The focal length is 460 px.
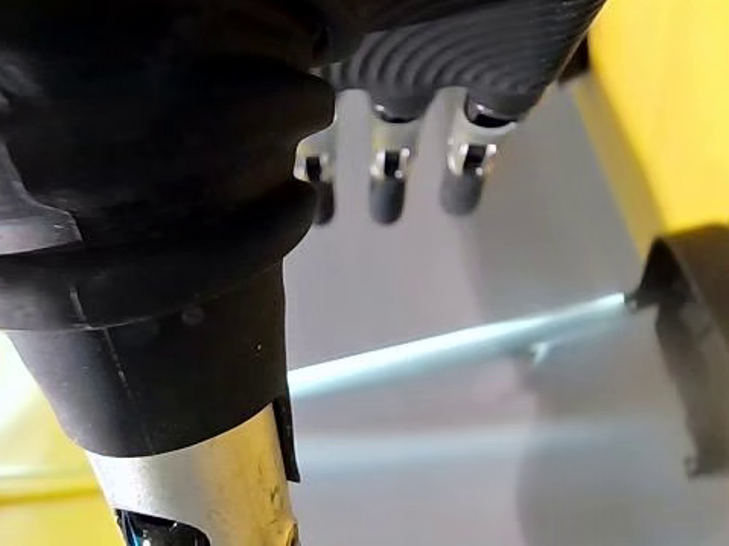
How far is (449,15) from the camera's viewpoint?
0.08 metres

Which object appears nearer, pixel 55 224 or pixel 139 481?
pixel 55 224

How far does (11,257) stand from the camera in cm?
5.7

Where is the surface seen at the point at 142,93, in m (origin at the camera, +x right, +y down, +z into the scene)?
(-0.025, -0.020, 0.050)

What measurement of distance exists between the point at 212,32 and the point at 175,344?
0.141 feet

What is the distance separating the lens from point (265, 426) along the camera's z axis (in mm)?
82

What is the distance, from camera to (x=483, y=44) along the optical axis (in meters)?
0.09

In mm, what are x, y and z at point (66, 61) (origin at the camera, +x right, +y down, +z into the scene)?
(-30, -22, 44)

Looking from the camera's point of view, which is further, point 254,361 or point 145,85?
point 254,361

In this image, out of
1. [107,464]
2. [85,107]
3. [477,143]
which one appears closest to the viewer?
[85,107]

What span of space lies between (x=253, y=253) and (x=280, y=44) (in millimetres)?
29

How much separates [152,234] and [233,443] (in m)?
0.04

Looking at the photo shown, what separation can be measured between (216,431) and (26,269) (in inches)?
1.50

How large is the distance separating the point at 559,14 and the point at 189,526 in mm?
113

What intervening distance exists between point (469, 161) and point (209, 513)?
145 mm

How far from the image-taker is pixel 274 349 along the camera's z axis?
0.261 ft

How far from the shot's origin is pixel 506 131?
0.510 ft

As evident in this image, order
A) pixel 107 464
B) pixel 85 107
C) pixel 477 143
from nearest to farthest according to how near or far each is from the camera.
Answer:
pixel 85 107
pixel 107 464
pixel 477 143

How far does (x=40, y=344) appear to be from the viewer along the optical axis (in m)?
0.06

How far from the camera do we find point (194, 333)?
6.8 cm

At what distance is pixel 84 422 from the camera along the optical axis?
0.231ft

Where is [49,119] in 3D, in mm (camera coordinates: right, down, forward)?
(-34, -17, 47)
